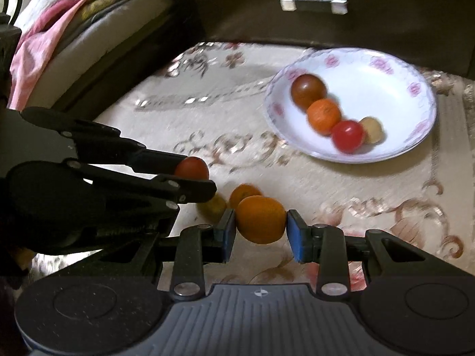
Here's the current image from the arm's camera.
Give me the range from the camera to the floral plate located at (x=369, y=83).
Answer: 272 mm
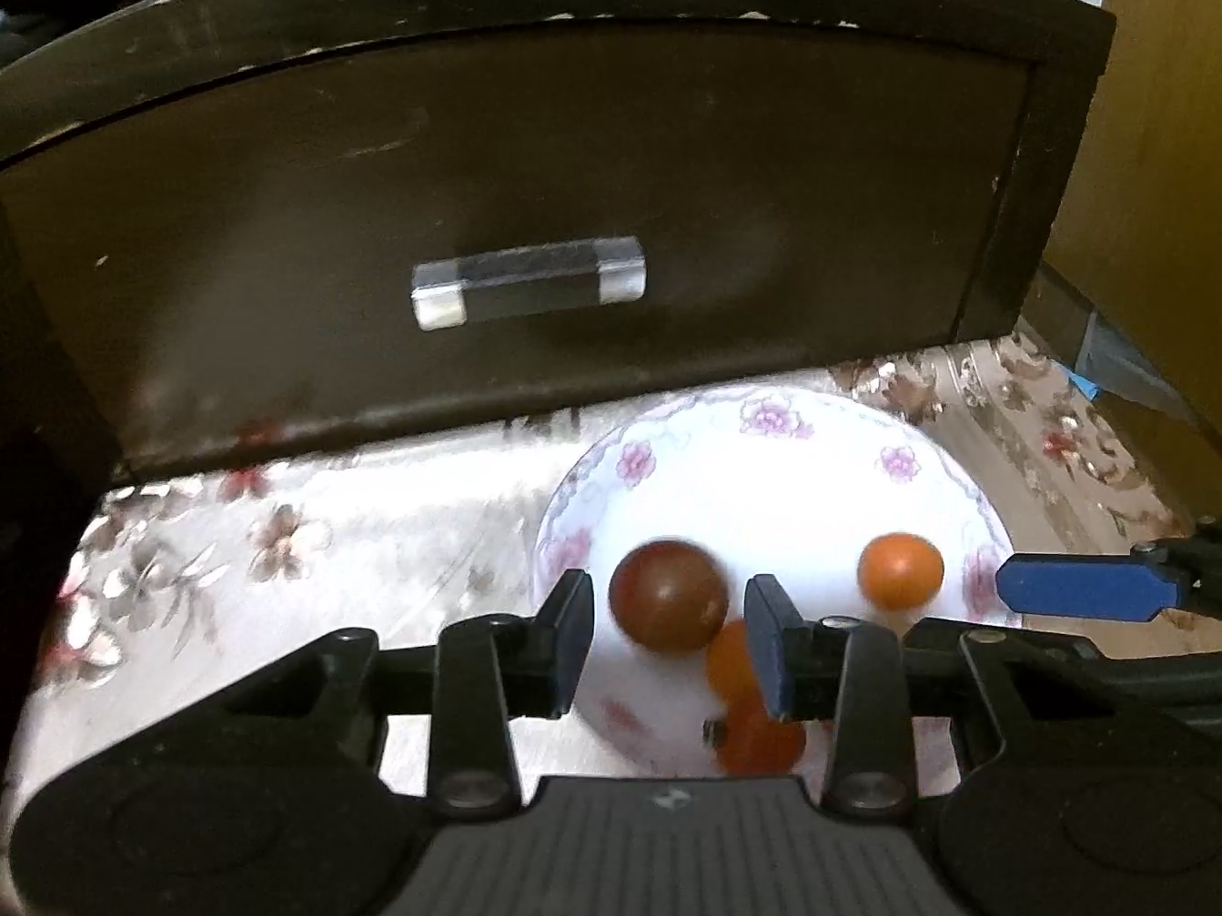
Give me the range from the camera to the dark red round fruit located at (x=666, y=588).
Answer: 214 mm
